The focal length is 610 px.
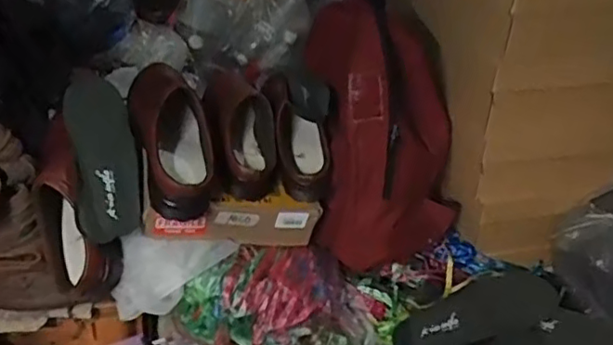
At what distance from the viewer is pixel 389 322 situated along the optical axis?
968 millimetres

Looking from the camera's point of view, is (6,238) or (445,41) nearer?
(6,238)

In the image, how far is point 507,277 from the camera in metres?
1.001

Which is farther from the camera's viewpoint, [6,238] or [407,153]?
[407,153]

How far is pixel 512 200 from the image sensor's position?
0.922 m

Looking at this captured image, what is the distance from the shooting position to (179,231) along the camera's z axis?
872 mm

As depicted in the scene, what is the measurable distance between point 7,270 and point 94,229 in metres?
0.159

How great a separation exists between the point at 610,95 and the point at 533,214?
0.211 meters

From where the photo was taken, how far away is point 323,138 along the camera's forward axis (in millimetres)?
921

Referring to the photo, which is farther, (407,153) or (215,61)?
(215,61)

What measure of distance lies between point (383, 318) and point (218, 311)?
0.265 m

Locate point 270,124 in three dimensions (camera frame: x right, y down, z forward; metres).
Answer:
(-0.054, -0.072, 0.921)

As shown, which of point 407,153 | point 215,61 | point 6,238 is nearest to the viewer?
point 6,238

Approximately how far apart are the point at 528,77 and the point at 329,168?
317 mm

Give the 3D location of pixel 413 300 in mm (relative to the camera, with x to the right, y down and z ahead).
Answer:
(172, 207, 979)

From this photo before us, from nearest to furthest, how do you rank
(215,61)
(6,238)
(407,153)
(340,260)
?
(6,238) < (407,153) < (340,260) < (215,61)

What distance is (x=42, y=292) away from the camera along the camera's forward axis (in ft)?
2.798

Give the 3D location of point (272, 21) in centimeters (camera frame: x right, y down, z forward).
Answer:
(-7.1, -31.8, 128.3)

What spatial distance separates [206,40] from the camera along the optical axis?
1.270 metres

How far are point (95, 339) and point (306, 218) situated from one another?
0.388 metres

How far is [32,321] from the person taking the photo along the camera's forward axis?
88.4 cm

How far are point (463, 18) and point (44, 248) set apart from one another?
71.1 cm

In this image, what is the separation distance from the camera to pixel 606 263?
2.815 ft
